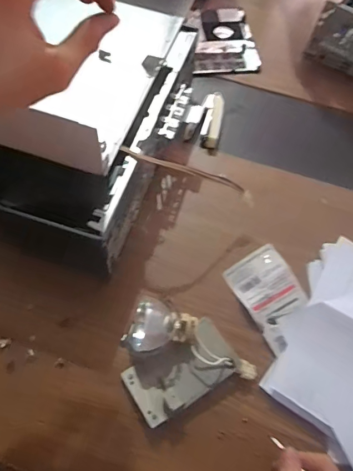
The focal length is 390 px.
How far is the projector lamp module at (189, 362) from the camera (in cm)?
39.1
